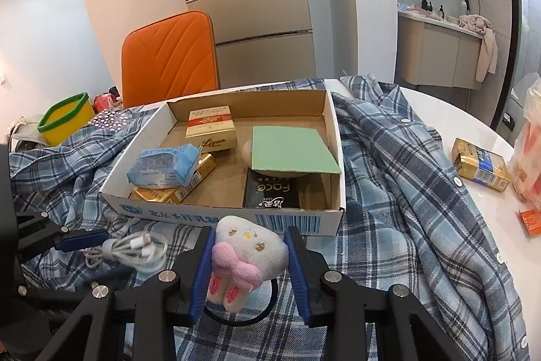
Suppose a depth-based mist overlay is applied to the picture. Which of the blue tissue pack at x=157, y=168 or the small white plush toy at x=249, y=254 would be hidden more by the mist?
The blue tissue pack

If a second camera were placed far out along the first camera's view direction, facing back at it, which object would it see as more distant, the blue tissue pack at x=157, y=168 or the small white plush toy at x=249, y=254?
The small white plush toy

Which side edge of the image is the small white plush toy at x=249, y=254 not nearer to than the blue tissue pack at x=157, y=168, right or left?
Left

To keep a tool well away from the small white plush toy at x=249, y=254, on which side of the blue tissue pack at x=157, y=168 should it wait, right or left in the image?
Left

